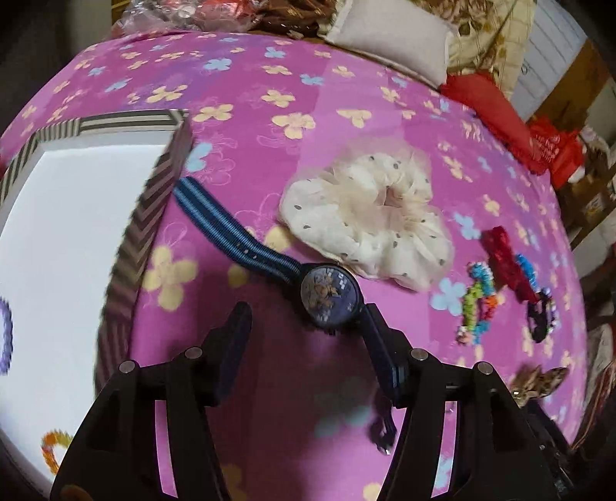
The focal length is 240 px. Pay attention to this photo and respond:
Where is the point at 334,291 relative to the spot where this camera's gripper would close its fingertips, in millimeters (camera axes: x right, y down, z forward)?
(17, -12, 3)

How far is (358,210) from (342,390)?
0.357 feet

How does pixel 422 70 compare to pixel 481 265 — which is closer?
pixel 481 265

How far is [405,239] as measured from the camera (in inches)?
5.52

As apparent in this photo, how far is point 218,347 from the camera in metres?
0.080

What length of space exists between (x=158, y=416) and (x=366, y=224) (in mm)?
168

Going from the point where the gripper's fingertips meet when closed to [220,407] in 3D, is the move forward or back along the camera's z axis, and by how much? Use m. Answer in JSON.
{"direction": "back", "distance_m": 0.028}

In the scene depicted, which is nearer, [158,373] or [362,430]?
[158,373]

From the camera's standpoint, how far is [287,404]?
0.111 metres

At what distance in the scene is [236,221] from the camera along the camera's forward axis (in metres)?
0.141

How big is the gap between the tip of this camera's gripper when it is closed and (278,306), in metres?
0.016

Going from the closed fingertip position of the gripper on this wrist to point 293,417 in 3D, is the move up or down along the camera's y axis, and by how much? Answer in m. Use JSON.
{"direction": "down", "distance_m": 0.057}

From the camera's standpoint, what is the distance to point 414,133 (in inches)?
10.17

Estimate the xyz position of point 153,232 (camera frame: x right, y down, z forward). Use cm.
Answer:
(-9.5, -1.2, 12.6)

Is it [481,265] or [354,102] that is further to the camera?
[354,102]

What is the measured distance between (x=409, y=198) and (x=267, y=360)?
0.142 m

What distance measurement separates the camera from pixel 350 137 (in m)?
0.215

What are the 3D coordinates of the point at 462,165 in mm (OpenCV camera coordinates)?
(222, -121, 264)

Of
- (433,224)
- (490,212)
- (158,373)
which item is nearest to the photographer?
(158,373)

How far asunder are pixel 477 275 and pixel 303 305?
16.6 cm

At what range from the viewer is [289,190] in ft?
0.476

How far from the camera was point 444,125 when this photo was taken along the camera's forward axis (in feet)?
1.005

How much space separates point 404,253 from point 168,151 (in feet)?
0.527

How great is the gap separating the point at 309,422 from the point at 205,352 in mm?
78

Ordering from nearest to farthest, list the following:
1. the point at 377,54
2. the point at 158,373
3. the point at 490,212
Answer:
the point at 158,373
the point at 490,212
the point at 377,54

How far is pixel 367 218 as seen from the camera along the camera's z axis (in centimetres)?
14.1

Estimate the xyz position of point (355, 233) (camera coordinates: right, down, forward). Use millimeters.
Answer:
(29, -10, 132)
